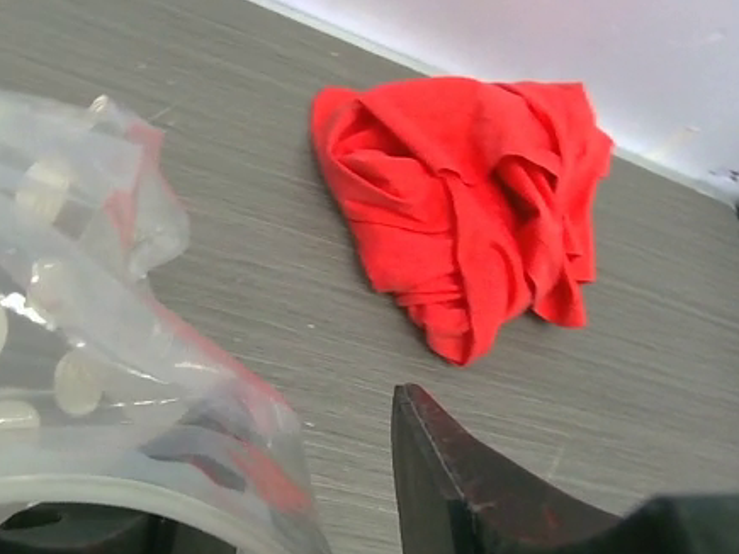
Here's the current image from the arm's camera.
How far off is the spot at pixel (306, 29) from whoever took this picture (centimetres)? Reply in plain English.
From where the picture was taken, the spot at pixel (306, 29) is about 54.8 centimetres away.

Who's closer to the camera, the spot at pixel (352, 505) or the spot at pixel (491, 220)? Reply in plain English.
Looking at the spot at pixel (352, 505) and the spot at pixel (491, 220), what sits nearer the lens is the spot at pixel (352, 505).

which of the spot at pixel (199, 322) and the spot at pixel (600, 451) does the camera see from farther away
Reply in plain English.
Of the two, the spot at pixel (199, 322) and the spot at pixel (600, 451), the farther is the spot at pixel (600, 451).

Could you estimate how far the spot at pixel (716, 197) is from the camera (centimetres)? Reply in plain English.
The spot at pixel (716, 197) has a depth from the camera of 70.5 centimetres.

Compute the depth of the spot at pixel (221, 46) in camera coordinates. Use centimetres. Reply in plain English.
The estimated depth of the spot at pixel (221, 46) from the camera is 50.1 centimetres.

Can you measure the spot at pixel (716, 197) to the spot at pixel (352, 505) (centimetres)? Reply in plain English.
The distance separating the spot at pixel (716, 197) and the spot at pixel (352, 505) is roughly 53.3 centimetres.

